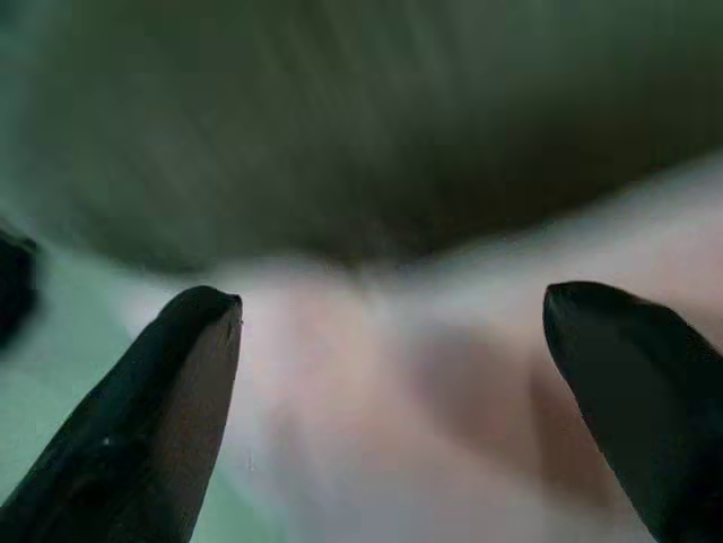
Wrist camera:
- the spot at pixel (226, 310) camera depth: 3.4 inches
- sensor-to-spot at pixel (638, 502) distance: 3.0 inches
- range the spot at pixel (218, 436) to the spot at pixel (638, 502): 3.0 inches
- the spot at pixel (181, 315) distance to camera: 3.0 inches
- the spot at pixel (218, 436) depth: 3.6 inches
- the spot at pixel (167, 421) depth (from camera): 2.5 inches
- distance from camera to the spot at pixel (175, 393): 2.6 inches
- the spot at pixel (151, 434) depth (from camera): 2.3 inches
